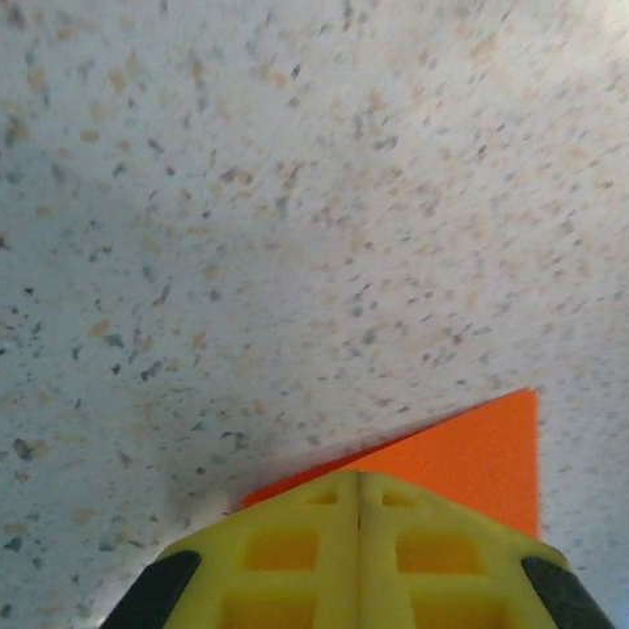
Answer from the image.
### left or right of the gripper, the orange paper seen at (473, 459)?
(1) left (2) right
2

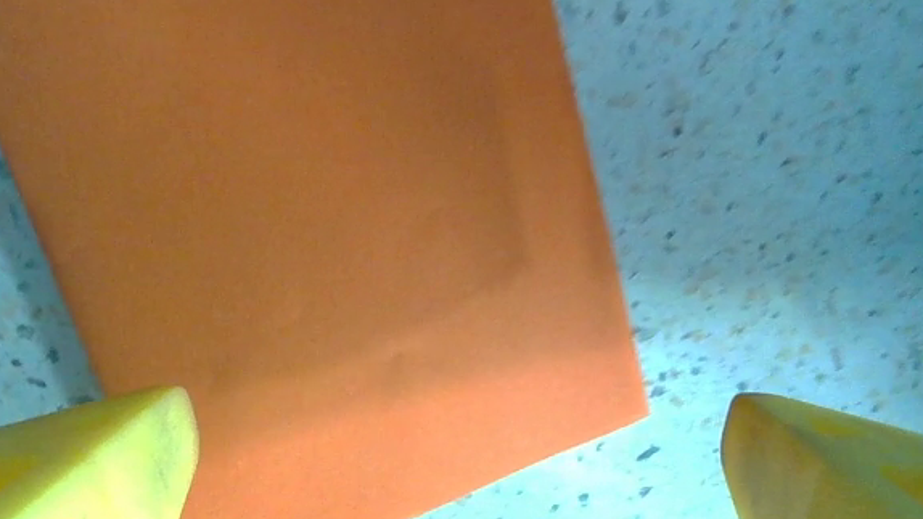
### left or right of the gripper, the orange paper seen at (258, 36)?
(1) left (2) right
1

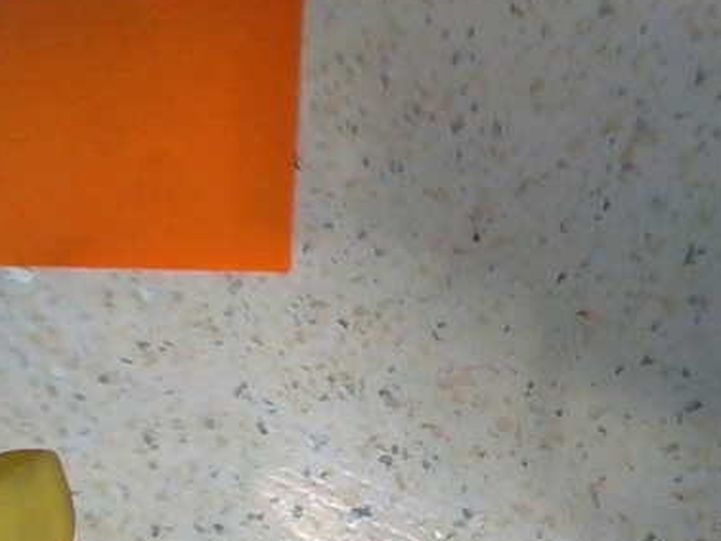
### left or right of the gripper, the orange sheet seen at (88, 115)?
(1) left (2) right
1

